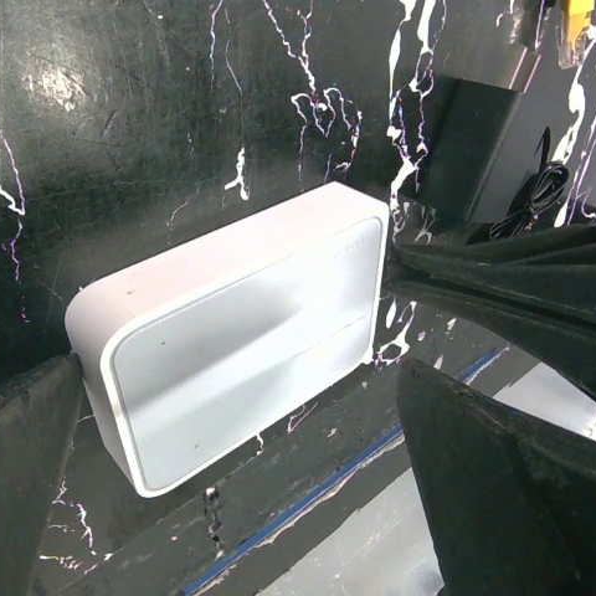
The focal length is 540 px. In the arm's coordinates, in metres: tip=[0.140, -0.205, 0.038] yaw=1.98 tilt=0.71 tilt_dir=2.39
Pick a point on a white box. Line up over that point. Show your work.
White box: pixel (222, 329)
Spot straight below the gripper: (225, 357)
Gap right in the image ~ -0.001 m
Gap up in the image ~ 0.010 m
Image right, in the arm's axes = (cos(yaw), sin(yaw)) = (cos(1.98), sin(1.98)) = (-0.398, 0.917)
Image up, in the arm's axes = (-sin(yaw), cos(yaw)) = (-0.917, -0.398)
Move = gap right * image right + gap up * image up = -0.001 * (-0.398, 0.917) + 0.010 * (-0.917, -0.398) = (-0.009, -0.005) m
New position = tip + move = (0.140, -0.205) + (-0.009, -0.005) = (0.131, -0.210) m
Length of the move = sqrt((-0.009)**2 + (-0.005)**2) = 0.010 m
Lined up to begin with (within 0.02 m)? 0.010 < 0.02, so yes
